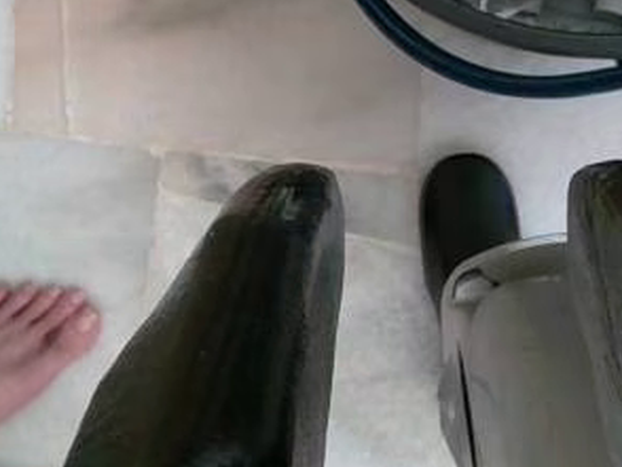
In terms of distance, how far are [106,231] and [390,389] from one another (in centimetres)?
24.3

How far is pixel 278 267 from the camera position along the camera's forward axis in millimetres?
73

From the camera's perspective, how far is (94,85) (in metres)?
0.660

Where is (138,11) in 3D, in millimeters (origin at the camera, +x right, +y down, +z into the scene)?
(-130, -168, 647)

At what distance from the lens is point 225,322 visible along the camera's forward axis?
67 millimetres

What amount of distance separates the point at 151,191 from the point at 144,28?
12.3cm

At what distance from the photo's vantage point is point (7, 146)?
26.67 inches

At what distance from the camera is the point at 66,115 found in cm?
66.6

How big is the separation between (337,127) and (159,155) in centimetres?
13.6

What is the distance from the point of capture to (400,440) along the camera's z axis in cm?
64.5

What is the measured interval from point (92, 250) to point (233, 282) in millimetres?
624

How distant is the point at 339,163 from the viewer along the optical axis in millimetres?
633

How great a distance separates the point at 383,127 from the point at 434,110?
3.9 centimetres

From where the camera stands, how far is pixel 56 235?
0.678 m

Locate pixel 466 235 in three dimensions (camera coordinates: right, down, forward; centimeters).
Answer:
(10.8, 0.1, 59.4)

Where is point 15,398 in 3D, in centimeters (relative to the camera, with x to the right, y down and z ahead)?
(-21.4, 11.9, 66.9)

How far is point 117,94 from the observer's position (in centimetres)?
65.8

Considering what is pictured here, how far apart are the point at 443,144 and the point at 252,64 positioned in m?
0.153
